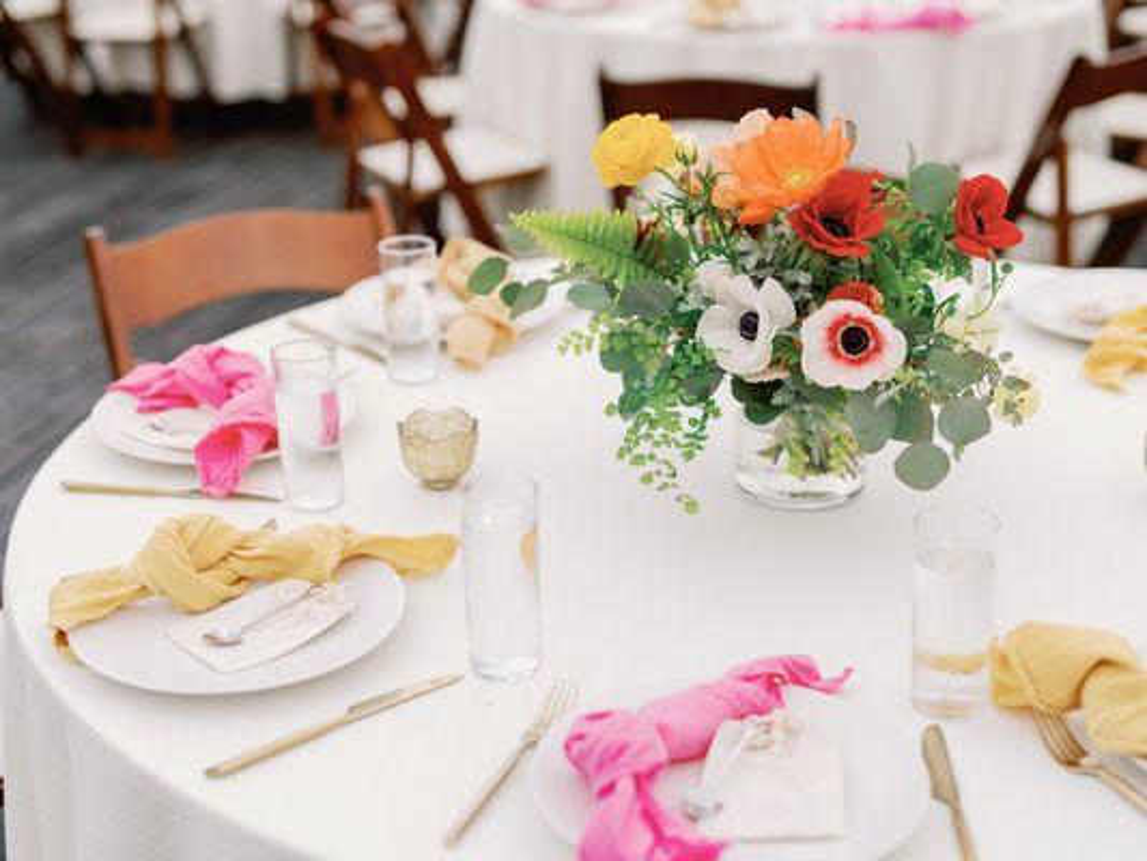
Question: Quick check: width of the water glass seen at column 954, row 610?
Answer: 0.2 ft.

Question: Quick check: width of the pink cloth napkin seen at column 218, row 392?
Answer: 0.3 ft.

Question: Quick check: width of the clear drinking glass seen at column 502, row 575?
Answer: 0.2 ft.

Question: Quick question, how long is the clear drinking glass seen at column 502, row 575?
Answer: 0.5 ft.

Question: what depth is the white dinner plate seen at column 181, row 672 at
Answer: 6.4 ft.

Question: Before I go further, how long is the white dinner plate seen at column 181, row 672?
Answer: 0.8 ft.

